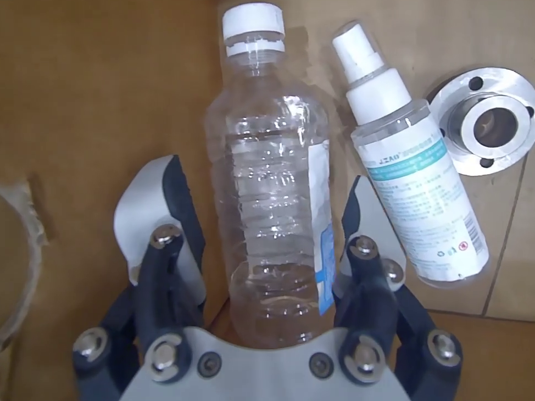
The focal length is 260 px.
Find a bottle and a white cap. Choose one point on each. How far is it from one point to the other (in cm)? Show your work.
Bottle: at (398, 141), depth ~ 11.9 cm
White cap: at (376, 97), depth ~ 12.3 cm
Offset across the image ~ 2.3 cm
Depth offset = 12.3 - 11.9 = 0.4 cm
Straight-line distance = sqrt(offset across the image**2 + depth offset**2) = sqrt(2.3**2 + 0.4**2) = 2.3 cm
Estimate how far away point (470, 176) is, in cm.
14.9
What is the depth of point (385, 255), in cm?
9.1
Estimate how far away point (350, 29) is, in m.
0.124
